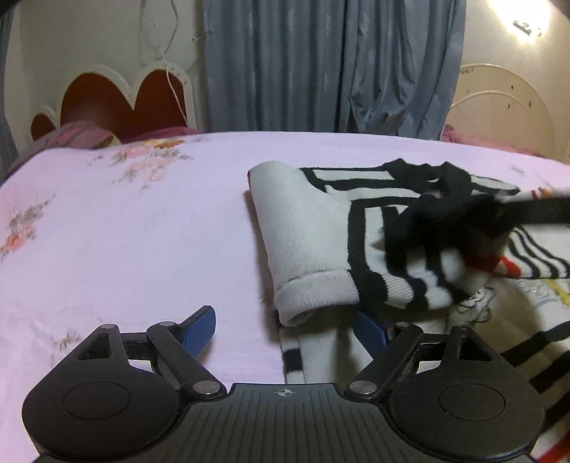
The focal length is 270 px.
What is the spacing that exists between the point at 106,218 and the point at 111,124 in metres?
1.530

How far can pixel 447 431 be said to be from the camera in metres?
0.040

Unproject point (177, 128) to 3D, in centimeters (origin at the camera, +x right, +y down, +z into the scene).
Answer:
(-62.3, -69.2, 135.6)

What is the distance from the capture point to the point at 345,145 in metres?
0.404

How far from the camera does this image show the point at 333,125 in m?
1.393

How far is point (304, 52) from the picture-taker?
1129 millimetres

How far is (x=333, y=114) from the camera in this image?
135.3cm

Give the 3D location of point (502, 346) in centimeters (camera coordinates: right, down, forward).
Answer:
(16.4, 7.5, 14.2)

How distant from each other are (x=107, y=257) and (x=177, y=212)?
89 millimetres

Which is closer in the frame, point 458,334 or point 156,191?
point 458,334

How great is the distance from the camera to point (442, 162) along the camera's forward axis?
1.231 ft

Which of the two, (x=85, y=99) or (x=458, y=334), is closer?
(x=458, y=334)

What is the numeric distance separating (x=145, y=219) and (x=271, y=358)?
0.653 feet

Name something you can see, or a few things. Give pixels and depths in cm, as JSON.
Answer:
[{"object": "red scalloped headboard", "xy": [124, 103], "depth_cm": 122.2}, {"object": "garment", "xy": [314, 249], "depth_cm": 17.1}, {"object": "grey-blue curtain", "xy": [320, 64], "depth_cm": 115.2}, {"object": "bed", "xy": [142, 232], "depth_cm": 24.1}]

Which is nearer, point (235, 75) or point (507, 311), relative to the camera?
point (507, 311)

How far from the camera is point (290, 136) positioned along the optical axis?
430 mm

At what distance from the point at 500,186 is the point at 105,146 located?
1573 millimetres

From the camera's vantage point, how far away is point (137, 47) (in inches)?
41.46
